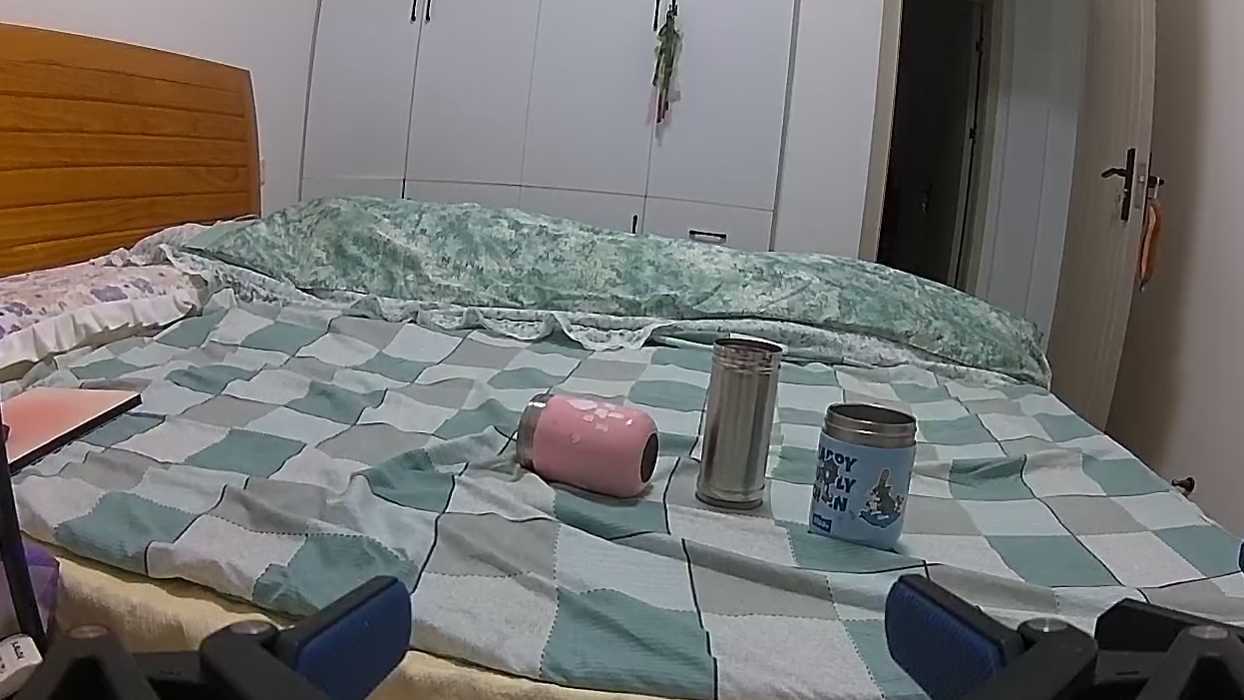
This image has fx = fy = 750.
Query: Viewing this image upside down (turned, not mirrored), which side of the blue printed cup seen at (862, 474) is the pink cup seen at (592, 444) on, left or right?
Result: right
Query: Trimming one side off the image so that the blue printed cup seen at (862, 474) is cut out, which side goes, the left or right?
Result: right
